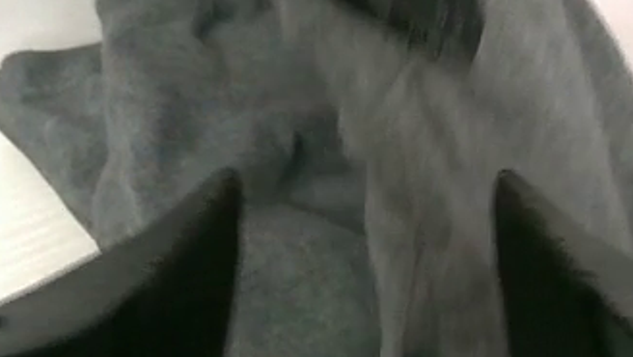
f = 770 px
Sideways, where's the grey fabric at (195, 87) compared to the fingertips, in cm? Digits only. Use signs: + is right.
-6.1
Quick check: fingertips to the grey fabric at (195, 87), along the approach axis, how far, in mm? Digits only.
99
